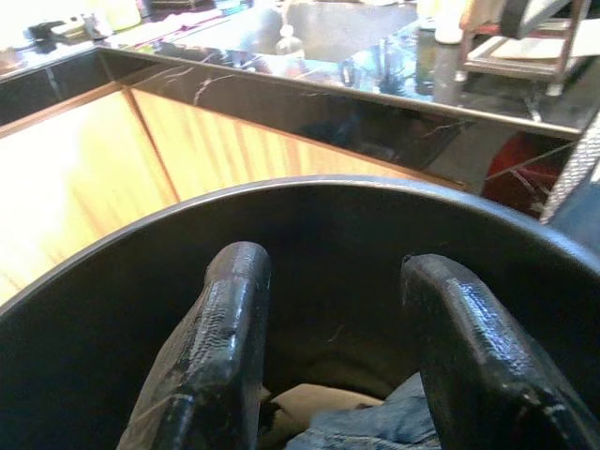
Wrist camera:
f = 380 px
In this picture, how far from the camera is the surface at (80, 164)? Roughly 107.6 cm.
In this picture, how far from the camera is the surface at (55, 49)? Roughly 104.7 cm.
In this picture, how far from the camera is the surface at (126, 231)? Roughly 20.1 cm.
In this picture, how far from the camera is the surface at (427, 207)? Roughly 18.2 cm.
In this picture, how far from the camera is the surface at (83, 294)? Roughly 19.9 cm.
